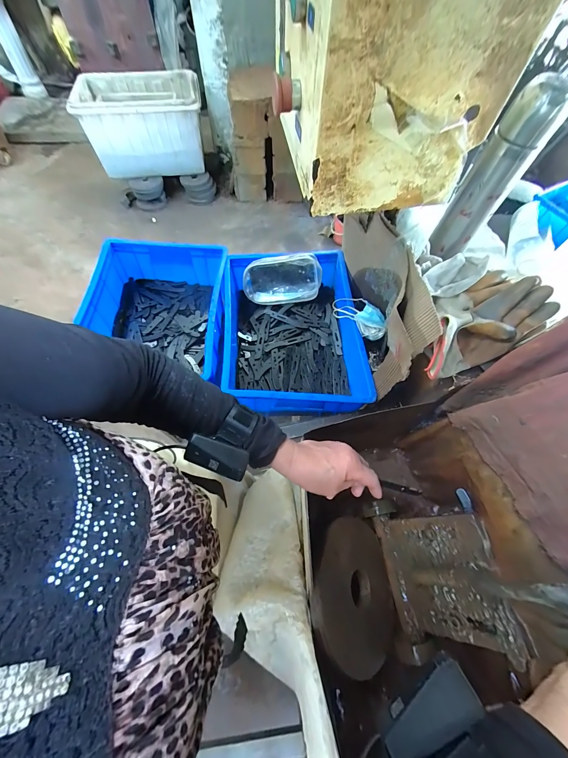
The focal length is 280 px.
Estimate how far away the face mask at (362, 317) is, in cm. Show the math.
Edges: (335, 300), (384, 335)
Actual span: about 13.1 cm
Apparent span = sqrt((384 - 335)^2 + (335 - 300)^2) = 60 px
Distance from the camera = focal length * actual span / apparent span = 280 * 13.1 / 60 = 61.1 cm
